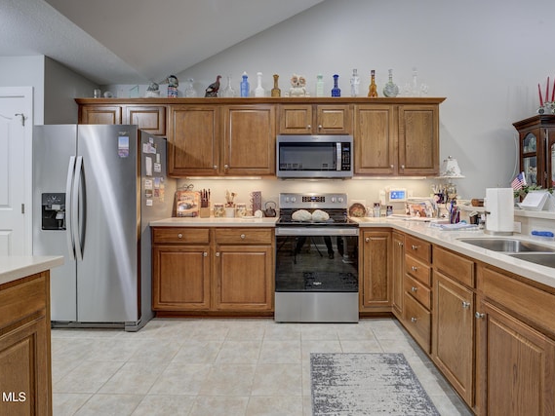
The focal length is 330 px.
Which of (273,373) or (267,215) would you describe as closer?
(273,373)

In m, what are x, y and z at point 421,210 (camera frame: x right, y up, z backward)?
(1.52, -0.03, -3.40)

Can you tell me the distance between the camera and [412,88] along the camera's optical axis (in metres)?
3.53

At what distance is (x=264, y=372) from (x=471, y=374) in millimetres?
1199

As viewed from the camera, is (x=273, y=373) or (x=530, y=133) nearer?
(x=273, y=373)

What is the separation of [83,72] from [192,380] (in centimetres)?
318

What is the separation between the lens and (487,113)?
11.7ft

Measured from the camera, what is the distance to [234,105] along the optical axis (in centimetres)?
336

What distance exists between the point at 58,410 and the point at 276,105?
9.44 ft

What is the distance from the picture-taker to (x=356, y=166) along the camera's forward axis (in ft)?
10.8

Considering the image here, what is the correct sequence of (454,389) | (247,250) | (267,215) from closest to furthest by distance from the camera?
(454,389) → (247,250) → (267,215)

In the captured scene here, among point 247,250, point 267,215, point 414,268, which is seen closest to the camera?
point 414,268

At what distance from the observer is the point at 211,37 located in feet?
11.0

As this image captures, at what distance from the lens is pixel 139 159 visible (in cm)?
287

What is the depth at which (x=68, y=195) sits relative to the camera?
280cm

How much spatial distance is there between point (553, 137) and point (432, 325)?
2.54 meters

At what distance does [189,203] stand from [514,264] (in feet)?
9.68

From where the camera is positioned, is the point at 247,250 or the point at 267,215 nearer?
the point at 247,250

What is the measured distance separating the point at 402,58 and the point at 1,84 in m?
4.00

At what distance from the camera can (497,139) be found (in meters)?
3.56

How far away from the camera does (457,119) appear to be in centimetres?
359

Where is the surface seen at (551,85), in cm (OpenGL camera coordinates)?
(303, 136, -354)

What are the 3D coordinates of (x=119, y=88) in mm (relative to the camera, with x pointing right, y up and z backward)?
(-1782, 1357, -3756)
